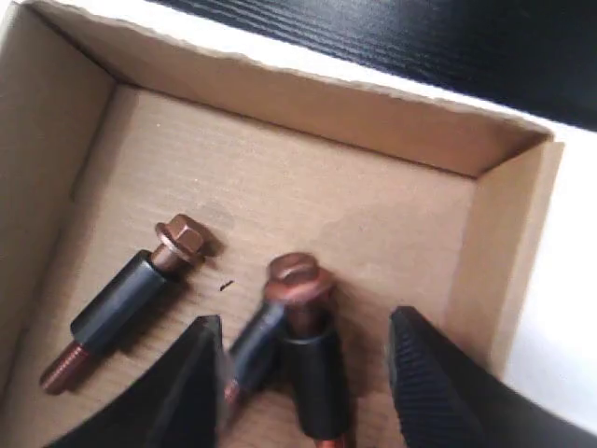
Prompt: Tell me how far into the scene pixel (364, 49) sits, measured from the camera. Round it. Reply in plain English.
Response: The camera depth at pixel (364, 49) is 16 cm.

Prompt: what is distance of pixel (102, 332) to the camera
Round it. Reply in plain English.
Response: In this image, the depth of pixel (102, 332) is roughly 14 cm.

Prompt: How much distance separates the camera from pixel (223, 109)? Round it. Reply in plain English.
Response: Pixel (223, 109) has a depth from the camera of 16 cm.

Prompt: I'd like the distance from the camera to pixel (393, 66). Round it. Reply in plain English.
Response: Measured from the camera, pixel (393, 66) is 16 cm away.

Prompt: How far does pixel (444, 35) sit from pixel (555, 382)? Round it. Reply in plain English.
Response: Pixel (555, 382) and pixel (444, 35) sit about 12 cm from each other.

Prompt: How far are pixel (53, 192) and pixel (393, 66) from each other? Round it. Reply in plain English.
Response: Between pixel (53, 192) and pixel (393, 66), the distance is 12 cm.

Prompt: depth of pixel (53, 192)
Round it. Reply in plain English.
Response: From the viewpoint of this photo, pixel (53, 192) is 15 cm away.

